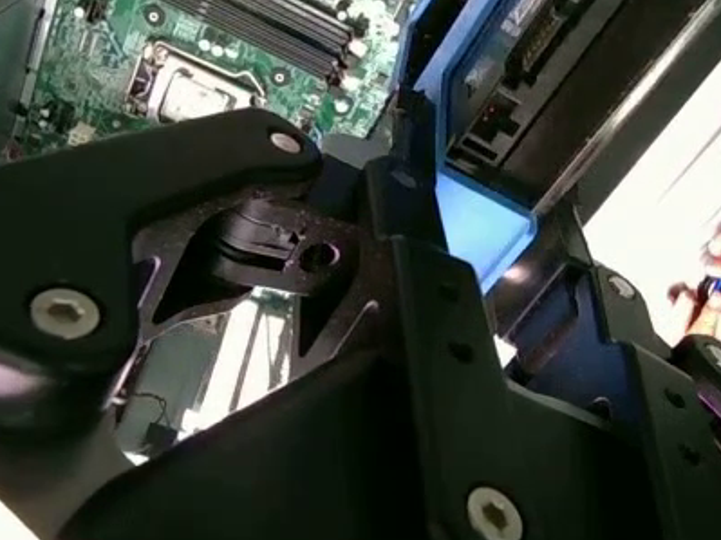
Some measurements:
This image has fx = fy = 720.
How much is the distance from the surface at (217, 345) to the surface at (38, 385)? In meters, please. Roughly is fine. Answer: Somewhere around 0.42 m.
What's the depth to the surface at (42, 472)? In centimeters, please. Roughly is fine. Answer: The surface at (42, 472) sits about 7 cm away.
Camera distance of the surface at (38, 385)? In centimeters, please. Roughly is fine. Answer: I'd estimate 7 cm.
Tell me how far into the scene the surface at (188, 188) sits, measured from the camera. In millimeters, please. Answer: It's about 91 mm away.
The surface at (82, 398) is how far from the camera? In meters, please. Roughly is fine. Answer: About 0.07 m.
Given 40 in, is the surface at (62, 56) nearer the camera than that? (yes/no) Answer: Yes
